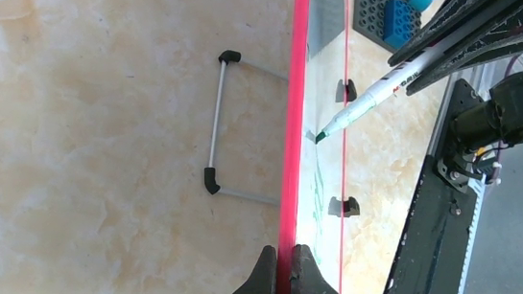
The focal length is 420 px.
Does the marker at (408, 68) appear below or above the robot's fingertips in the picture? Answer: Above
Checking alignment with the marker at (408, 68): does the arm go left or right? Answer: Right
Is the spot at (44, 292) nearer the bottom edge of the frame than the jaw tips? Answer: Yes
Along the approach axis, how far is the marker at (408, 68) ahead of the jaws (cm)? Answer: 10.0cm
